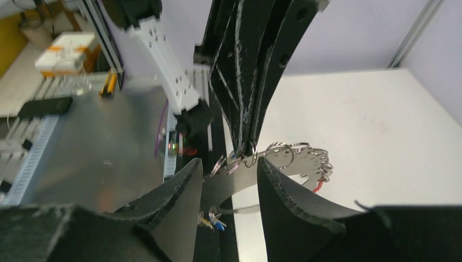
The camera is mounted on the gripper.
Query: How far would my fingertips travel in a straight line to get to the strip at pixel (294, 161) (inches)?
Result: 3.1
